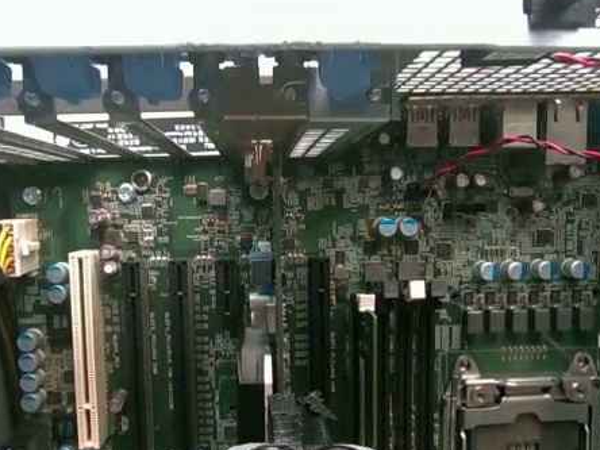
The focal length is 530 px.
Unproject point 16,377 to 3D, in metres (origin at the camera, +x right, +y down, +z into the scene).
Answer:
(-0.126, 0.068, 0.227)

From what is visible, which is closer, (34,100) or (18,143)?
(34,100)

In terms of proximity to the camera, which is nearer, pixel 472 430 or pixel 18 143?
pixel 18 143

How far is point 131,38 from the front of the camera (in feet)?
0.279

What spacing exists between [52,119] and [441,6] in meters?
0.092

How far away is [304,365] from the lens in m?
0.239

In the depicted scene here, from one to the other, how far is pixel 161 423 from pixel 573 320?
194mm

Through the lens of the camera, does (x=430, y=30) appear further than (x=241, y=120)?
No

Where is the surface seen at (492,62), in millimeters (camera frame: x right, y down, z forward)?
(39, -33, 113)

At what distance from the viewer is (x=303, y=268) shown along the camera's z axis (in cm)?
23.9

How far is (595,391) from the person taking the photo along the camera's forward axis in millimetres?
250

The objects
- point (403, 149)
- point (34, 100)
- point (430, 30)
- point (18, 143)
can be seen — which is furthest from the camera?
point (403, 149)

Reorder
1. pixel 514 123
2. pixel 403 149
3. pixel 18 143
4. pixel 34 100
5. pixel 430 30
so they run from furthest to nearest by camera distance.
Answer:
pixel 403 149, pixel 514 123, pixel 18 143, pixel 34 100, pixel 430 30

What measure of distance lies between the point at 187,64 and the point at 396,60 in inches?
1.92

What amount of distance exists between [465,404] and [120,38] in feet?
0.723

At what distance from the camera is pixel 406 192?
0.242 metres

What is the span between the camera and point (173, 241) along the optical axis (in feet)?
0.770

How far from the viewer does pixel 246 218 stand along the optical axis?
0.778ft

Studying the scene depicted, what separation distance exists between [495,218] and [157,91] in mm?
177

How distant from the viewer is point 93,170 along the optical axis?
23.1cm

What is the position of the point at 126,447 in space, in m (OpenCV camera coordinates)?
(-0.079, 0.102, 0.235)

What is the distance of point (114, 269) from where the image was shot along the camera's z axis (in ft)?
0.736

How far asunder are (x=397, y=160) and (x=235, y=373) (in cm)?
12.0
